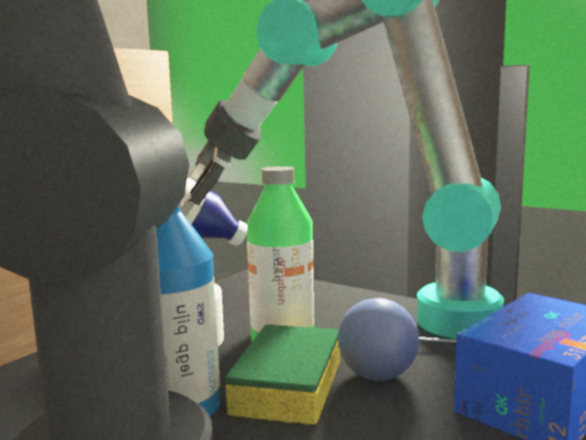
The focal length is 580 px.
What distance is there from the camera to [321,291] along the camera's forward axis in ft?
2.315

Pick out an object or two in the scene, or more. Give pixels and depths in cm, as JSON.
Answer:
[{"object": "box", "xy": [542, 368], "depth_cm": 37.5}, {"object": "ball", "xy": [378, 339], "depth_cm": 45.0}, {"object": "sponge", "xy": [284, 374], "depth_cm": 42.8}, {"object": "bottle", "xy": [279, 255], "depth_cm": 52.5}]

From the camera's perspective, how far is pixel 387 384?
0.474 meters

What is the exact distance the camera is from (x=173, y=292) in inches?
15.76

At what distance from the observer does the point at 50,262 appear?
28.1cm

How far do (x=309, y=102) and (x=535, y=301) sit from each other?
118.1cm

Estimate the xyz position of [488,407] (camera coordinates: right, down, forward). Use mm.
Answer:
(138, 132, 409)

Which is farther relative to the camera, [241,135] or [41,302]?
[241,135]

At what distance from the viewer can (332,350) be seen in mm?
475

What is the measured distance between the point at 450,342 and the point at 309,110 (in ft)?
3.728

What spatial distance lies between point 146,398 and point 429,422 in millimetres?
207

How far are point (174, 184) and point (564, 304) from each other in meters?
0.328

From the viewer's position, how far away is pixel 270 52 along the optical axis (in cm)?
59.2

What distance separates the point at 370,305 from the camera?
469 mm

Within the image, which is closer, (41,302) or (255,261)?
(41,302)

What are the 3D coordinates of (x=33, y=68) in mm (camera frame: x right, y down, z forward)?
(-123, -72, 278)

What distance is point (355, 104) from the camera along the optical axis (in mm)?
1504

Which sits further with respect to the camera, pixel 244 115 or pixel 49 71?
pixel 244 115
